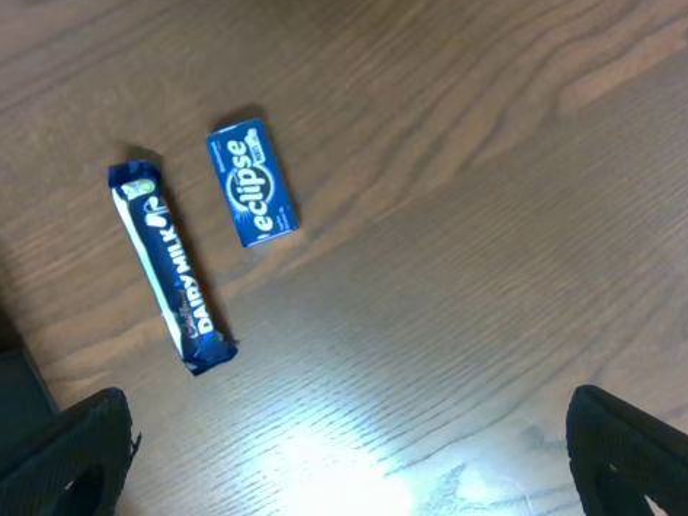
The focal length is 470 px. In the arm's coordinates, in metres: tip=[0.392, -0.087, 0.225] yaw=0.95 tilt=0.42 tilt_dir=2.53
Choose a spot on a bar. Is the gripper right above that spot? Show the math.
Bar: pixel (172, 269)
Where the gripper would land: (345, 301)
Gap right in the image ≈ -0.112 m
Gap up in the image ≈ 0.022 m
Image right, in the arm's axes = (cos(yaw), sin(yaw)) = (cos(0.95), sin(0.95)) = (0.582, 0.813)
Image up, in the arm's axes = (-sin(yaw), cos(yaw)) = (-0.813, 0.582)
Move = gap right × image right + gap up × image up = -0.112 × (0.582, 0.813) + 0.022 × (-0.813, 0.582) = (-0.083, -0.078) m
New position = tip + move = (0.392, -0.087) + (-0.083, -0.078) = (0.309, -0.165) m
Length of the move = √((-0.083)² + (-0.078)²) = 0.114 m
Lined up (within 0.02 m)? 0.114 ≥ 0.02, so no
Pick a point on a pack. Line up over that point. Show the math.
Pack: pixel (250, 182)
Where the gripper would land: (345, 301)
Gap right in the image ≈ -0.061 m
Gap up in the image ≈ 0.079 m
Image right, in the arm's axes = (cos(yaw), sin(yaw)) = (cos(0.95), sin(0.95)) = (0.582, 0.813)
Image up, in the arm's axes = (-sin(yaw), cos(yaw)) = (-0.813, 0.582)
Move = gap right × image right + gap up × image up = -0.061 × (0.582, 0.813) + 0.079 × (-0.813, 0.582) = (-0.100, -0.004) m
New position = tip + move = (0.392, -0.087) + (-0.100, -0.004) = (0.292, -0.091) m
Length of the move = √((-0.100)² + (-0.004)²) = 0.100 m
Lined up before moving (within 0.02 m)? 0.100 ≥ 0.02, so no
